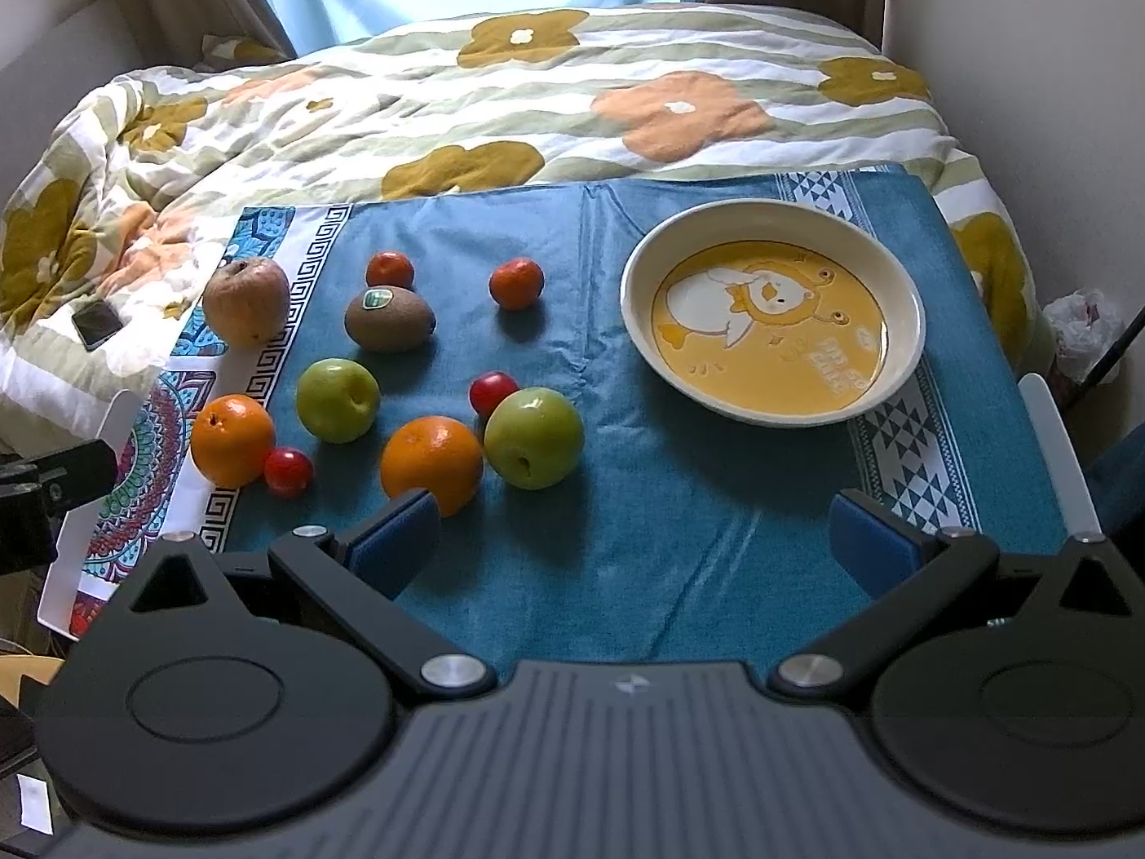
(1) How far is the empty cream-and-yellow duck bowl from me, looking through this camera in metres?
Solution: 0.412 m
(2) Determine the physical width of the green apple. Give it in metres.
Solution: 0.055 m
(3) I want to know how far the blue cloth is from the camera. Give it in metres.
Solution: 0.301 m
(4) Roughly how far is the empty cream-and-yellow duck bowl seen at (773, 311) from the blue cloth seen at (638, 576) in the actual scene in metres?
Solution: 0.205 m
